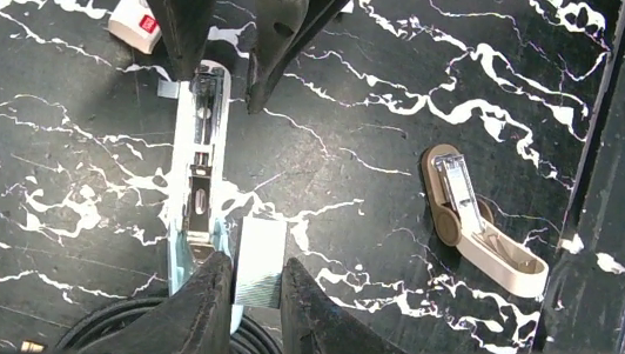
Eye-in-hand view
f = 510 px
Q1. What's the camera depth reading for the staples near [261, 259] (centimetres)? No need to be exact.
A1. 13 centimeters.

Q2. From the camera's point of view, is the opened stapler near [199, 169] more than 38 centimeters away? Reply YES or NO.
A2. NO.

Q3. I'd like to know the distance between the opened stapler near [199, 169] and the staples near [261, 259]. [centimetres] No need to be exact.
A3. 17 centimeters.

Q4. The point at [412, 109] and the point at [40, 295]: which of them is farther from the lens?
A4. The point at [412, 109].

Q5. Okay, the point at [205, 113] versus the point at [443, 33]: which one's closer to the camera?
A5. The point at [205, 113].

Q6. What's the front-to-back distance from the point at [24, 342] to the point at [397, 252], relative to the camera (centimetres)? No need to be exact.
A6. 8 centimeters.

